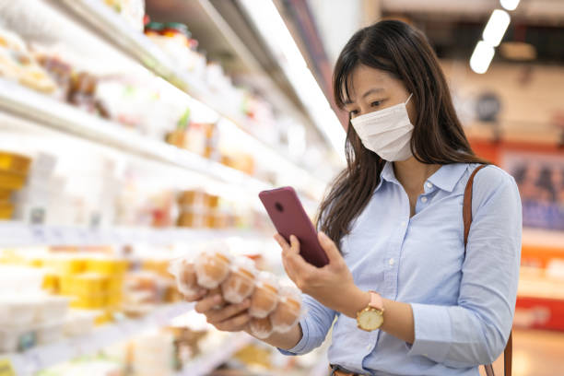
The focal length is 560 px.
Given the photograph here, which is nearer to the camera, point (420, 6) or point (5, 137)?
point (5, 137)

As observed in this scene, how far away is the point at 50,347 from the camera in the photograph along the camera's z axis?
5.85ft

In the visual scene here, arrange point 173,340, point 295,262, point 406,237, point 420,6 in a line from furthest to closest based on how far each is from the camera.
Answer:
1. point 420,6
2. point 173,340
3. point 406,237
4. point 295,262

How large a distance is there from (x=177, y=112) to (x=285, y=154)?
5.15ft

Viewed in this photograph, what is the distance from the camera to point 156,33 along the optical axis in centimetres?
249

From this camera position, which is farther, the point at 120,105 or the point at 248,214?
the point at 248,214

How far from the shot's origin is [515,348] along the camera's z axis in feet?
26.5

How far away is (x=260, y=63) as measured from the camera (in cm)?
382

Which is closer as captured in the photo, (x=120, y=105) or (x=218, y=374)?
(x=120, y=105)

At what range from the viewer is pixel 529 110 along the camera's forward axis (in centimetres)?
1098

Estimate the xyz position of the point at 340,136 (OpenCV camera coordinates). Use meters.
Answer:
(0.53, -0.47, 5.09)

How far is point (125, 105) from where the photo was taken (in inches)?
90.7

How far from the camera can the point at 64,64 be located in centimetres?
191

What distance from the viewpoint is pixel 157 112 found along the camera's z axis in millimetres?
2420

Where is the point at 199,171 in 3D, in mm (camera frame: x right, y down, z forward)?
(-406, -79, 2748)

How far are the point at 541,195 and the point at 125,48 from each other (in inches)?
406

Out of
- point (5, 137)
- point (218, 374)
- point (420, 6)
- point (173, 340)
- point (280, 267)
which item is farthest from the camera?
point (420, 6)

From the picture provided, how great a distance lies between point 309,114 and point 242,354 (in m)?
2.11

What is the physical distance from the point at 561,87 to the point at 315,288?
37.4ft

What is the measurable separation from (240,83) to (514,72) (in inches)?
344

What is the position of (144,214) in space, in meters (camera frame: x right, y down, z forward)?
(-0.62, 0.12, 2.49)

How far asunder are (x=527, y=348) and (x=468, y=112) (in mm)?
4492

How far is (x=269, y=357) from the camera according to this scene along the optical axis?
169 inches
